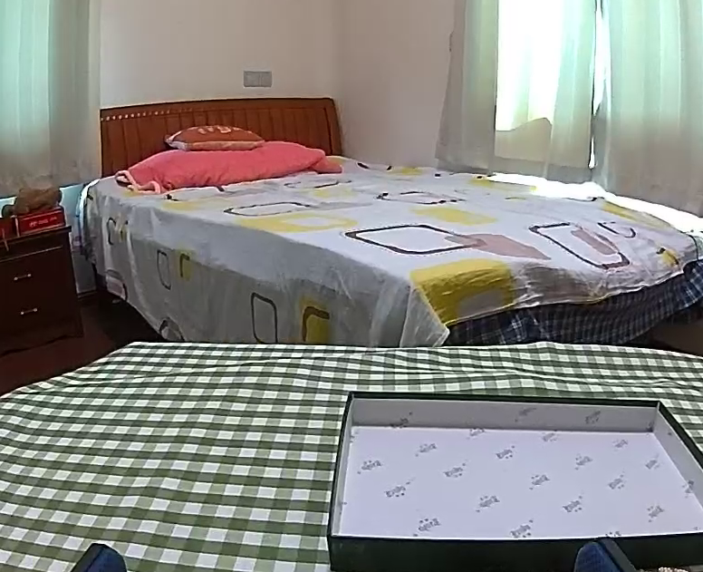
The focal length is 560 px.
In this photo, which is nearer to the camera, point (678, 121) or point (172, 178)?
point (678, 121)

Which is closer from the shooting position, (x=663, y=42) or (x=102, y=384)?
(x=102, y=384)

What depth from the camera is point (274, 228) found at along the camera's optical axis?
1159 millimetres

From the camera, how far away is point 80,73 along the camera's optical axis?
85.18 inches

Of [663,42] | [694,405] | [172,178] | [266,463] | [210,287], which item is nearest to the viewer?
[266,463]

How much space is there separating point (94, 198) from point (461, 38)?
171.0 cm

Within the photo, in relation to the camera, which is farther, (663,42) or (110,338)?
(110,338)

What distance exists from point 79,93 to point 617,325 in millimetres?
2288

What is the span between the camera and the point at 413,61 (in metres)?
2.659

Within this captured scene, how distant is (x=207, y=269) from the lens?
1.321 metres

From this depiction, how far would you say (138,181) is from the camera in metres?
2.217

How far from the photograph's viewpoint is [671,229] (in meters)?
1.610

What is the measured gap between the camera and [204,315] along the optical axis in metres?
1.370

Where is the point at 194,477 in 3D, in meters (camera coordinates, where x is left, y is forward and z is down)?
(0.139, 0.453, 0.164)

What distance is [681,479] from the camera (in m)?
0.434

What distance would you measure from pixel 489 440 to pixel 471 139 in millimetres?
2031

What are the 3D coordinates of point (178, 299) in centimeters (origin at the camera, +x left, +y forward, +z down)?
(48.3, 150.9, 2.7)

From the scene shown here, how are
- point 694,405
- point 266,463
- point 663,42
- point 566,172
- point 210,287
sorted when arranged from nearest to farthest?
point 266,463 < point 694,405 < point 210,287 < point 663,42 < point 566,172

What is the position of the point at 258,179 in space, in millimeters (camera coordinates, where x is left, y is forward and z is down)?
(388, 2316, -457)

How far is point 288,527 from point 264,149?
2.260 m

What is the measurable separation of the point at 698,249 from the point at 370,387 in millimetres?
1451

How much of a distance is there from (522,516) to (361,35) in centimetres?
297.2

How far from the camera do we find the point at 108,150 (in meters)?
2.380
